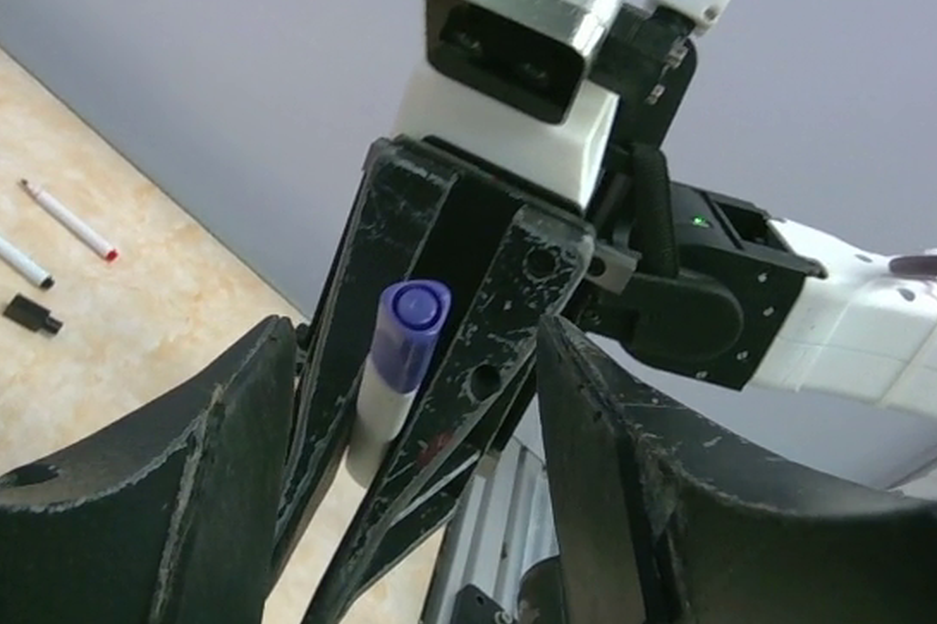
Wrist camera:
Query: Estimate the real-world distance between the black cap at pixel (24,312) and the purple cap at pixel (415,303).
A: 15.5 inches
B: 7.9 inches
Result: A
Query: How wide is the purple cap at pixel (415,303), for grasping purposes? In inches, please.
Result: 0.5 inches.
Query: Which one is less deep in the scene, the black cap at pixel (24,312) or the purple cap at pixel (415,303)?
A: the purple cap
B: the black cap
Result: A
